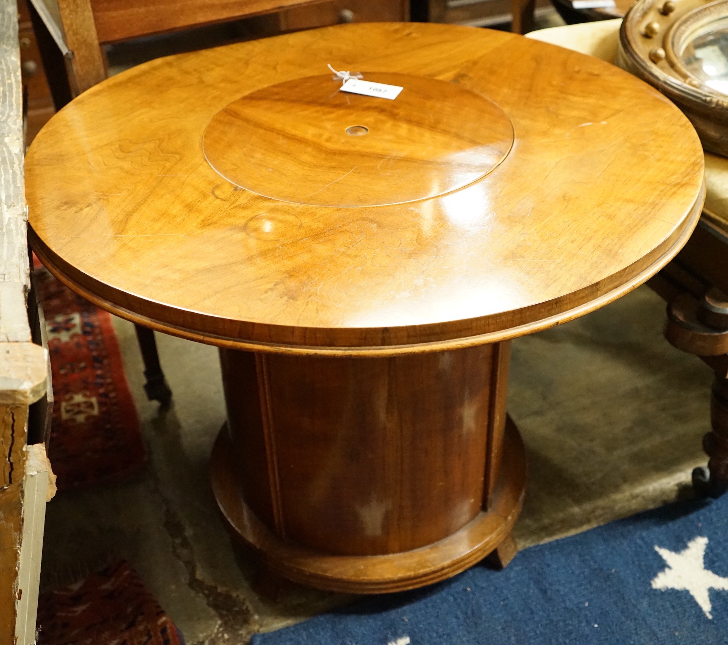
The circular inset lid located at (x=357, y=140) and the round plinth base located at (x=386, y=564) are 0.52m apart.
Taking depth into account, point (x=318, y=533) and the white auction tag located at (x=371, y=89) are 0.56m apart.
The depth of point (x=318, y=533) is 1.44m.
The circular inset lid is at a depth of 1.32m.
In this photo, of point (x=668, y=358) and point (x=704, y=67), the more distant one is point (x=668, y=358).
When the round plinth base located at (x=386, y=564) and point (x=502, y=268) are compared by camera distance, the farther is the round plinth base located at (x=386, y=564).
The white auction tag is at a depth of 1.44m.
